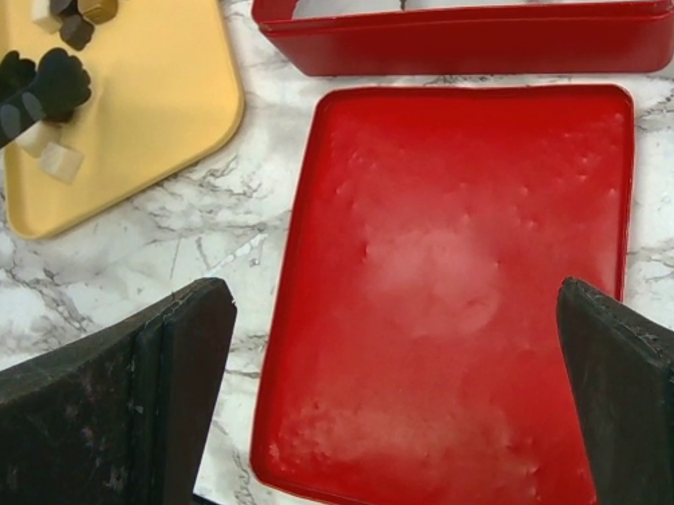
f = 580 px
To get the yellow tray at pixel (158, 118) out of the picture by the longest sideways route, do I slide it right or left? -> Right.
Which way should the camera turn, left or right, for the yellow tray at pixel (158, 118) to leave the frame before whatever is at the centre of the current view does? -> Right.
